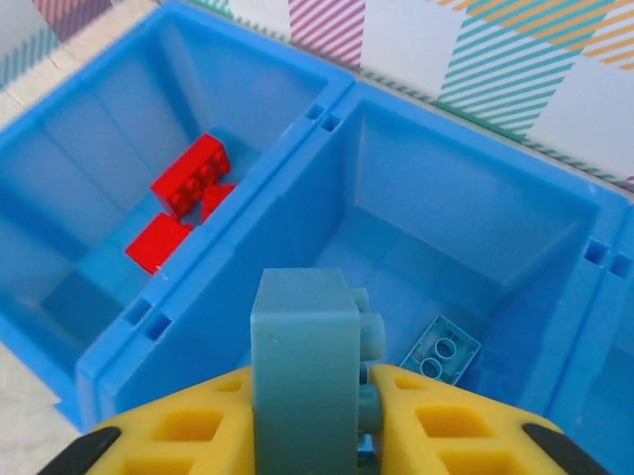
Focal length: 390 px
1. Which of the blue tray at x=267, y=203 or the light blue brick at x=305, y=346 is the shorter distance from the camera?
light blue brick
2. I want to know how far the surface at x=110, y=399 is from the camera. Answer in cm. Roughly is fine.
16
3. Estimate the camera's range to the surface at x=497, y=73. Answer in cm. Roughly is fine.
32
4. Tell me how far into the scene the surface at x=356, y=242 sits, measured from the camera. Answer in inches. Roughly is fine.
12
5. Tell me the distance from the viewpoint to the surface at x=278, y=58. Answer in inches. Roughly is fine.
9
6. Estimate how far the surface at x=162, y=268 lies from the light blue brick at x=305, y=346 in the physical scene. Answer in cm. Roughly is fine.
13
